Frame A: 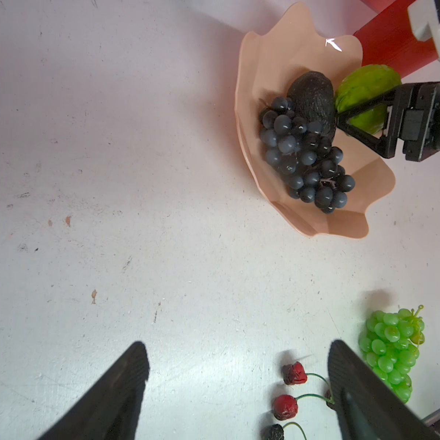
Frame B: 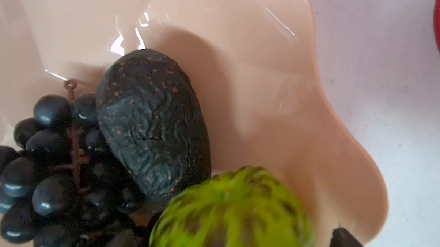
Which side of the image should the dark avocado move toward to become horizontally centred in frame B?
right
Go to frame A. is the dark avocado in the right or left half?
right
